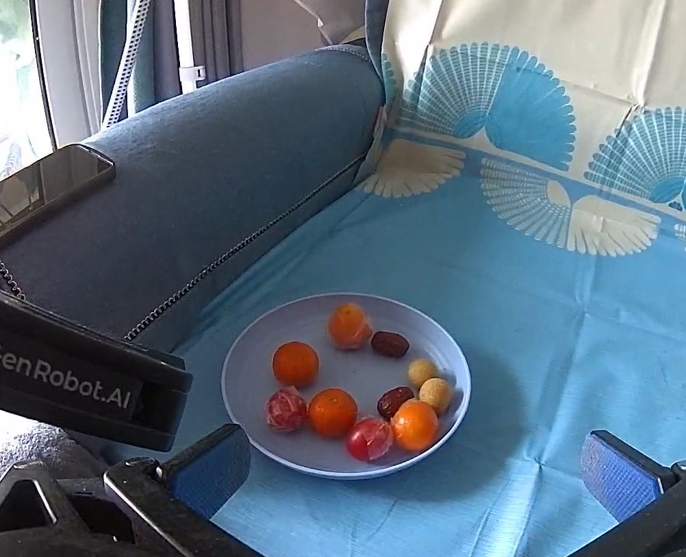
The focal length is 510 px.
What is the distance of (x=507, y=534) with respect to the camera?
0.302m

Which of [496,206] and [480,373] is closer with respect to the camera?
[480,373]

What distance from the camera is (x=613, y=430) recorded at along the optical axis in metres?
0.369

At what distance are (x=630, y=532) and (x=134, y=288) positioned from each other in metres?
0.405

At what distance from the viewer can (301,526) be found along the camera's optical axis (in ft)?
1.041

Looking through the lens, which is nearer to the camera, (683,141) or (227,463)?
(227,463)

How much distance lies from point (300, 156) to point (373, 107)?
0.187 m

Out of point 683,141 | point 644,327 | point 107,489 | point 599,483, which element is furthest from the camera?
point 683,141

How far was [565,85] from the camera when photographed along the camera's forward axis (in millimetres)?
629

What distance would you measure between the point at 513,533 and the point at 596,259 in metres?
0.381

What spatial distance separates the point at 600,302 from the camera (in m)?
0.505

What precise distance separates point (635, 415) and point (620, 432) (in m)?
0.027

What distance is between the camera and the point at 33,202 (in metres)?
0.351

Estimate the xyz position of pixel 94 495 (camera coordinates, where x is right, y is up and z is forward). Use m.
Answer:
(-0.047, -0.039, 0.081)

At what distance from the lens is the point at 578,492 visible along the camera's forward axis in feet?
1.061

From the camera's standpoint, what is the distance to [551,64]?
627mm

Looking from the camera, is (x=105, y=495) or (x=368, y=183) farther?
(x=368, y=183)

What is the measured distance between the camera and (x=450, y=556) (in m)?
0.293

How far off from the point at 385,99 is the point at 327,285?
35.2 cm

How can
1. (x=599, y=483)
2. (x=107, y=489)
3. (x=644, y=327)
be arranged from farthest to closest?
1. (x=644, y=327)
2. (x=599, y=483)
3. (x=107, y=489)

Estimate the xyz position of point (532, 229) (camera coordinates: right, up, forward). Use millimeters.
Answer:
(239, 65, 619)

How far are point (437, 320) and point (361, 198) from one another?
0.824 feet

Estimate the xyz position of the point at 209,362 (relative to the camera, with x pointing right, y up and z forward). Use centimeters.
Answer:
(-11.7, -7.1, 43.3)
